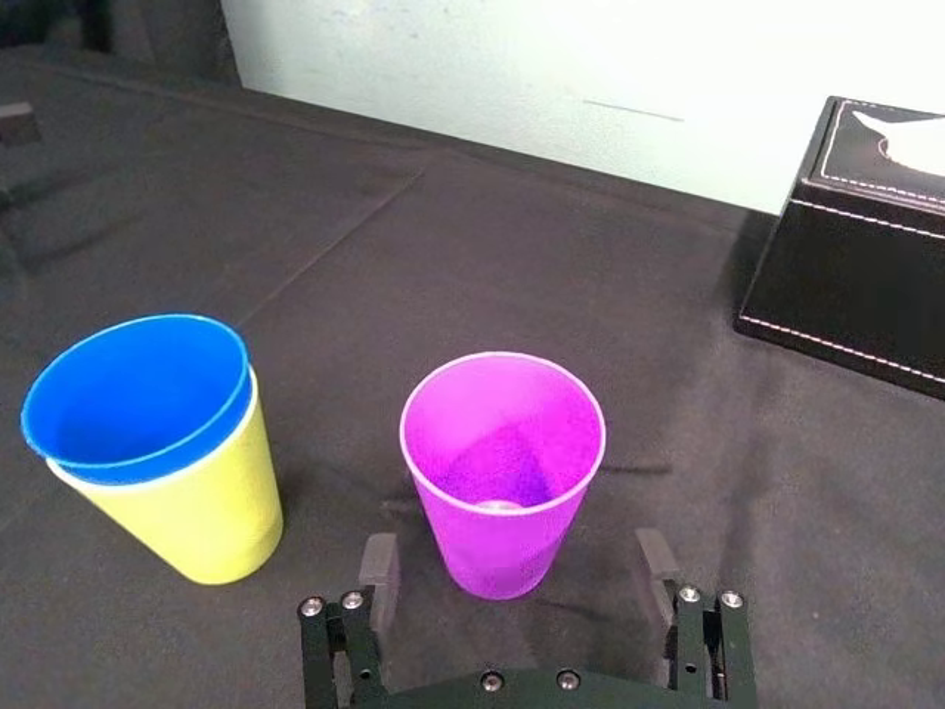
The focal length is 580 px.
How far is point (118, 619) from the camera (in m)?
0.22
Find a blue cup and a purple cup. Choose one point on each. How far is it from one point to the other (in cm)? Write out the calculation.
Blue cup: at (139, 399), depth ≈ 20.8 cm
Purple cup: at (504, 435), depth ≈ 22.6 cm
Offset in the image plane ≈ 13.3 cm
Depth offset = 22.6 - 20.8 = 1.8 cm
Distance = √(offset in the image plane² + depth offset²) = √(13.3² + 1.8²) = 13.4 cm
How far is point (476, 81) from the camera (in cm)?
76.6
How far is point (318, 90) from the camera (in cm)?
90.5
